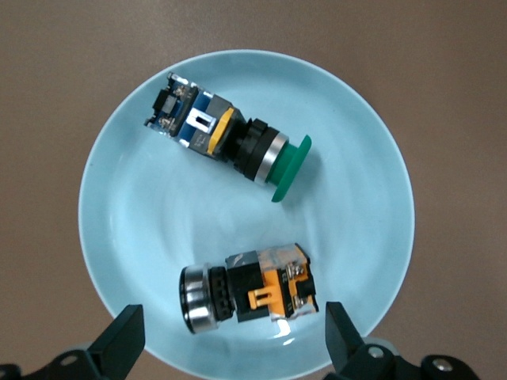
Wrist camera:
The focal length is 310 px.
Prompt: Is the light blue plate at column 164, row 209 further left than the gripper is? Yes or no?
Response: yes

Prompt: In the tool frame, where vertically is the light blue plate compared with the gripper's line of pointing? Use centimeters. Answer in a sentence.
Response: Jog 5 centimetres up.

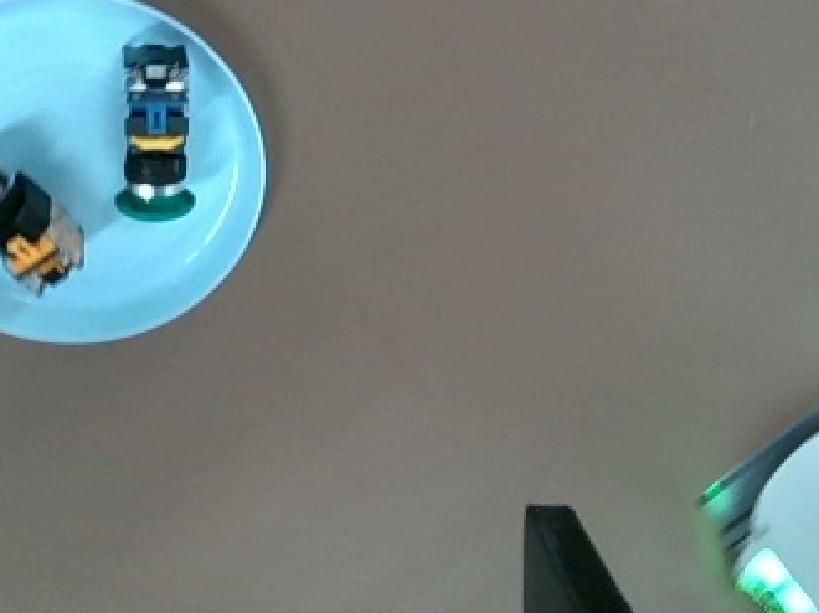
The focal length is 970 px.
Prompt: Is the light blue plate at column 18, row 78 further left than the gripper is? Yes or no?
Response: yes

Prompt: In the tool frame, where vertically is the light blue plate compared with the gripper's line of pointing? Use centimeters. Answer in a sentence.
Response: Jog 8 centimetres up.

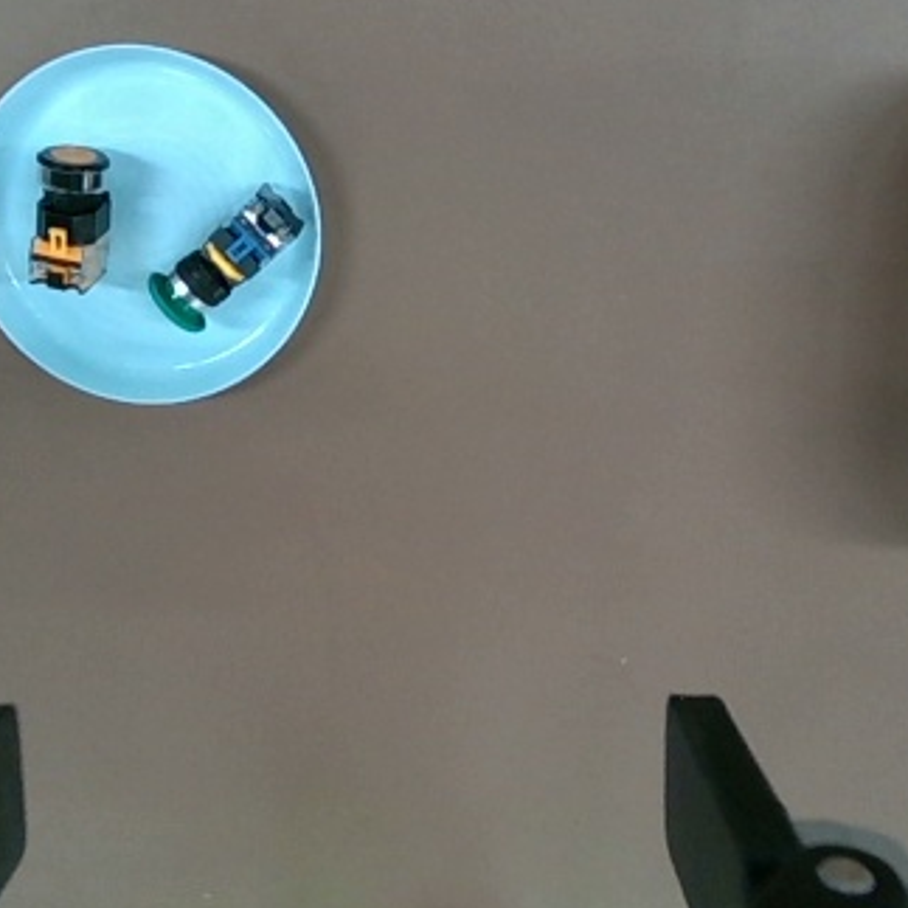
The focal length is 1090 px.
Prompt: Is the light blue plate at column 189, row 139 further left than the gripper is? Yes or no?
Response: yes

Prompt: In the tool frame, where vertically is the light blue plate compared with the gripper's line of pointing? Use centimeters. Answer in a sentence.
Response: Jog 11 centimetres up.

